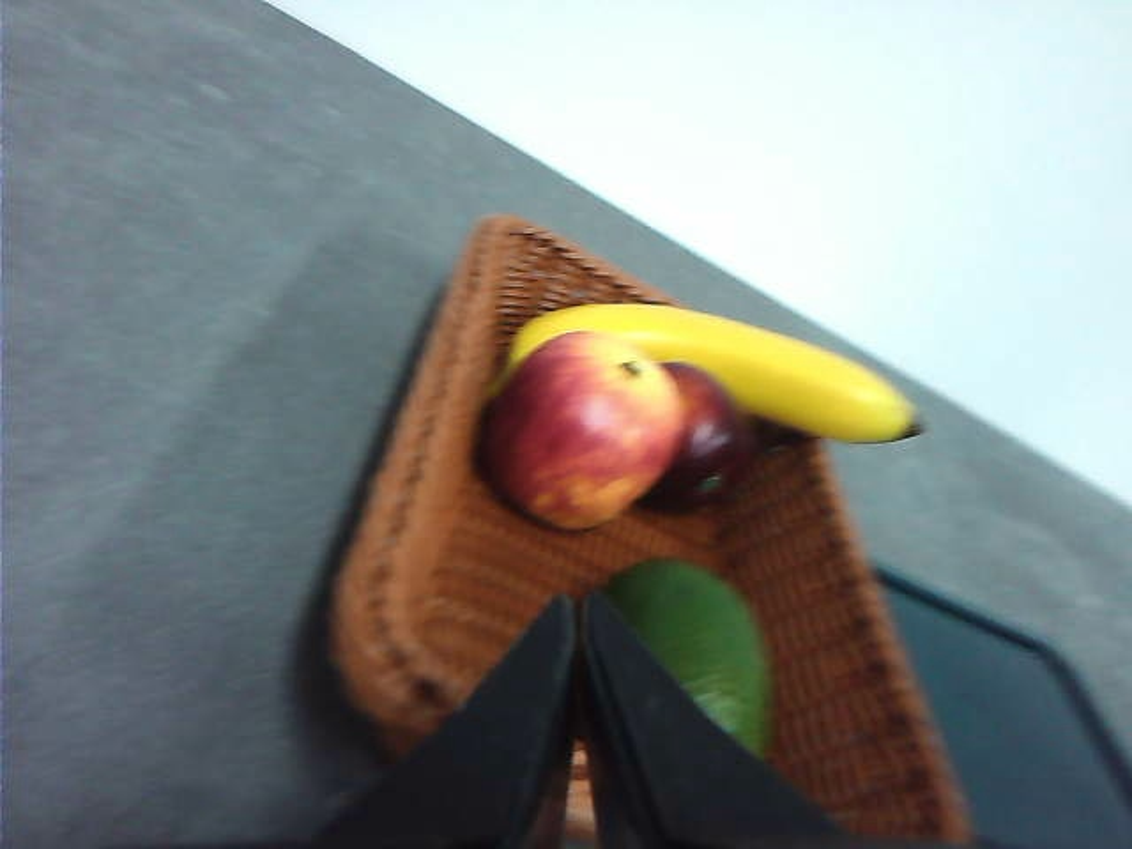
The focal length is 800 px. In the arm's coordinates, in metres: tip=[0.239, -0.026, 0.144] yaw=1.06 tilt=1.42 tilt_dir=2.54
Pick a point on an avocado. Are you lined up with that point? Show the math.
Avocado: at (703, 641)
Spot straight below the gripper: below the image
Gap right in the image ≈ 0.074 m
Gap up in the image ≈ 0.079 m
Image right, in the arm's axes = (cos(yaw), sin(yaw)) = (cos(1.06), sin(1.06)) = (0.489, 0.872)
Image up, in the arm's axes = (-sin(yaw), cos(yaw)) = (-0.872, 0.489)
Move = gap right × image right + gap up × image up = 0.074 × (0.489, 0.872) + 0.079 × (-0.872, 0.489) = (-0.033, 0.103) m
New position = tip + move = (0.239, -0.026) + (-0.033, 0.103) = (0.206, 0.077) m
Distance to move = √((-0.033)² + 0.103²) = 0.108 m
Lined up (within 0.02 m)? 0.108 ≥ 0.02, so no
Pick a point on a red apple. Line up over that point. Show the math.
Red apple: at (581, 430)
Spot straight below the gripper: below the image
Gap right in the image ≈ 0.028 m
Gap up in the image ≈ 0.152 m
Image right, in the arm's axes = (cos(yaw), sin(yaw)) = (cos(1.06), sin(1.06)) = (0.489, 0.872)
Image up, in the arm's axes = (-sin(yaw), cos(yaw)) = (-0.872, 0.489)
Move = gap right × image right + gap up × image up = 0.028 × (0.489, 0.872) + 0.152 × (-0.872, 0.489) = (-0.119, 0.099) m
New position = tip + move = (0.239, -0.026) + (-0.119, 0.099) = (0.120, 0.073) m
Distance to move = √((-0.119)² + 0.099²) = 0.155 m
Lined up before moving (within 0.02 m)? 0.155 ≥ 0.02, so no
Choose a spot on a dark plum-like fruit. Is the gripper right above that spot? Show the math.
Dark plum-like fruit: at (711, 443)
Spot straight below the gripper: below the image
Gap right in the image ≈ 0.096 m
Gap up in the image ≈ 0.202 m
Image right, in the arm's axes = (cos(yaw), sin(yaw)) = (cos(1.06), sin(1.06)) = (0.489, 0.872)
Image up, in the arm's axes = (-sin(yaw), cos(yaw)) = (-0.872, 0.489)
Move = gap right × image right + gap up × image up = 0.096 × (0.489, 0.872) + 0.202 × (-0.872, 0.489) = (-0.129, 0.182) m
New position = tip + move = (0.239, -0.026) + (-0.129, 0.182) = (0.110, 0.156) m
Distance to move = √((-0.129)² + 0.182²) = 0.223 m
Lined up (within 0.02 m)? 0.223 ≥ 0.02, so no
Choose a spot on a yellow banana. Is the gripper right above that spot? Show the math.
Yellow banana: at (743, 368)
Spot straight below the gripper: below the image
Gap right in the image ≈ 0.106 m
Gap up in the image ≈ 0.246 m
Image right, in the arm's axes = (cos(yaw), sin(yaw)) = (cos(1.06), sin(1.06)) = (0.489, 0.872)
Image up, in the arm's axes = (-sin(yaw), cos(yaw)) = (-0.872, 0.489)
Move = gap right × image right + gap up × image up = 0.106 × (0.489, 0.872) + 0.246 × (-0.872, 0.489) = (-0.163, 0.213) m
New position = tip + move = (0.239, -0.026) + (-0.163, 0.213) = (0.076, 0.187) m
Distance to move = √((-0.163)² + 0.213²) = 0.268 m
Lined up (within 0.02 m)? 0.268 ≥ 0.02, so no
